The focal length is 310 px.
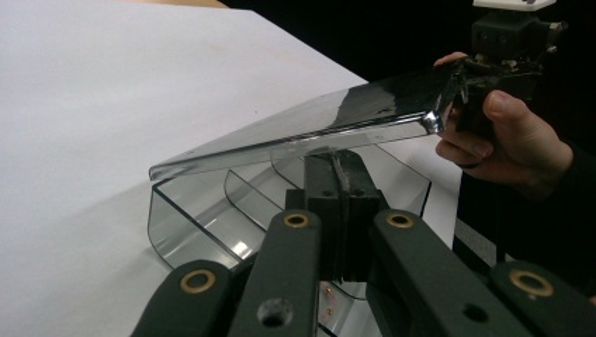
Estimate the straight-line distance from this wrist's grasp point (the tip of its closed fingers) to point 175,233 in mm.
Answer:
86

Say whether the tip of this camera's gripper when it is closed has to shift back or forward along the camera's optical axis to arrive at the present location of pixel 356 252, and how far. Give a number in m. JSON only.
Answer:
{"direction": "back", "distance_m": 0.037}

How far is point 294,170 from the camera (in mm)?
271

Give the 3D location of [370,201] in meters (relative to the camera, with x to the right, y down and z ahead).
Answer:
(0.018, 0.008, 0.075)

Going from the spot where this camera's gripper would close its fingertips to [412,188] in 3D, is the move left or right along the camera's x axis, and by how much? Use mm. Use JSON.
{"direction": "right", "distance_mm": 89}

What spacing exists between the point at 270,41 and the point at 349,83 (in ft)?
0.521

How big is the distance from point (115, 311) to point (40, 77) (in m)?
0.203

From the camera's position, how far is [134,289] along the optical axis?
147 mm

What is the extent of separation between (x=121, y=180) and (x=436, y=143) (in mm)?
435

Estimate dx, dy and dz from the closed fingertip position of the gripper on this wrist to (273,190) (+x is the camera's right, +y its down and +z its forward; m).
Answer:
(-0.029, 0.015, 0.129)

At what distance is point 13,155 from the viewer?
6.90 inches

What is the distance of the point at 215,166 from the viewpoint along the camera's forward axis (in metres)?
0.133

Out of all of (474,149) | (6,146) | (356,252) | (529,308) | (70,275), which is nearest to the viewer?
(529,308)

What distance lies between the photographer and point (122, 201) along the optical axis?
0.181 m

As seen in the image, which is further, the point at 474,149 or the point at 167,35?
the point at 167,35

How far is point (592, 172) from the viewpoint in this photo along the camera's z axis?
0.290 meters

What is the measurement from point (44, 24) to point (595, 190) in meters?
0.553

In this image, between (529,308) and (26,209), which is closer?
(529,308)

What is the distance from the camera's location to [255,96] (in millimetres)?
353

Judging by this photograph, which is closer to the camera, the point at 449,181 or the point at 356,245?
the point at 356,245

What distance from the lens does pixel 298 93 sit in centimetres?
41.2

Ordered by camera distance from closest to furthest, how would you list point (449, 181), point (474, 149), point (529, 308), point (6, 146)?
point (529, 308) < point (6, 146) < point (474, 149) < point (449, 181)

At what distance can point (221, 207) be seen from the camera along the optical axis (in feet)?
0.679

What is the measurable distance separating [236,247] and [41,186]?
0.113 m

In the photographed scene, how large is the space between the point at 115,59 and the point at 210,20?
244 mm

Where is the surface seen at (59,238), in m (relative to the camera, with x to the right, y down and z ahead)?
(-0.119, 0.035, 0.151)

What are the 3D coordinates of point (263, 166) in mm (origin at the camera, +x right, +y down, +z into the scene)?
(-29, -2, 257)
